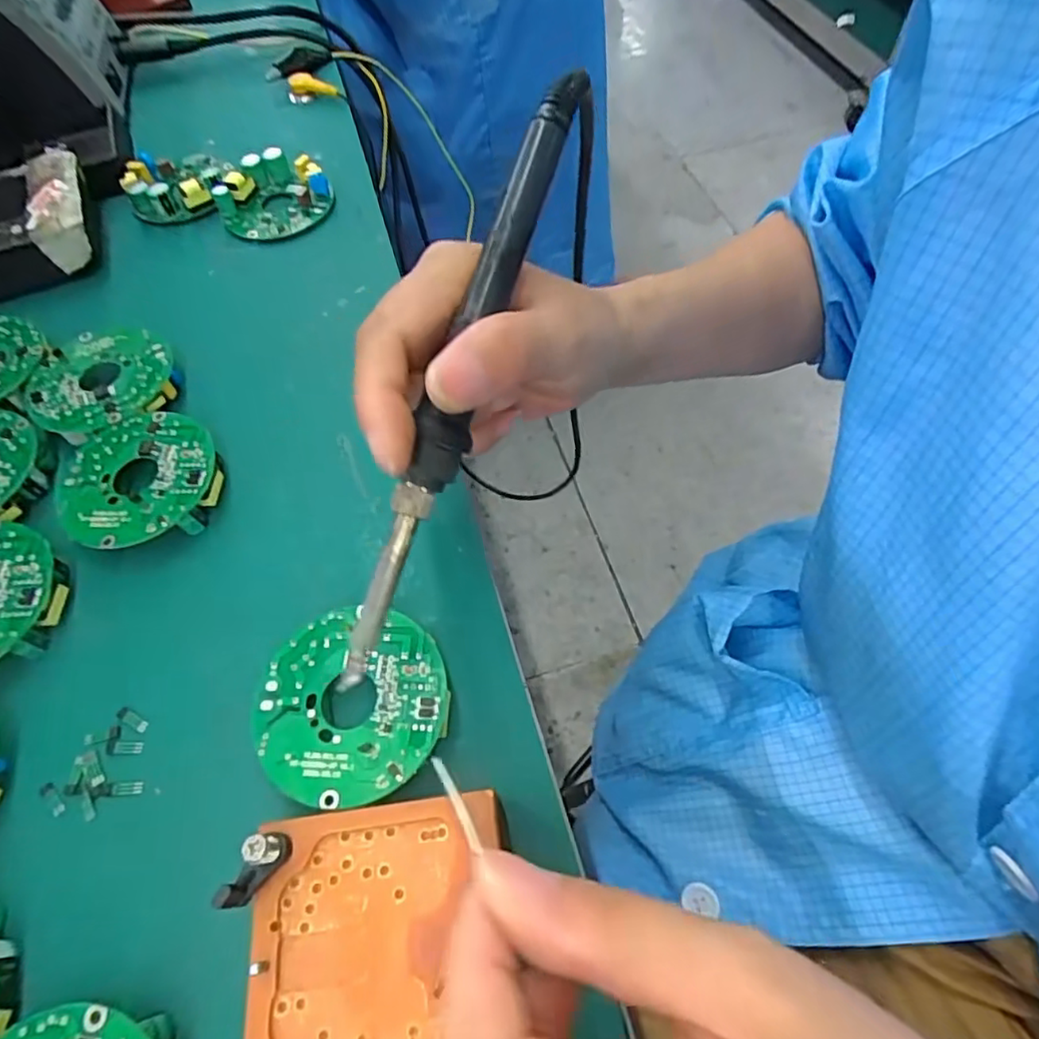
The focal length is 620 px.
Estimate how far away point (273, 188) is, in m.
0.354
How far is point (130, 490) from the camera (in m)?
0.255
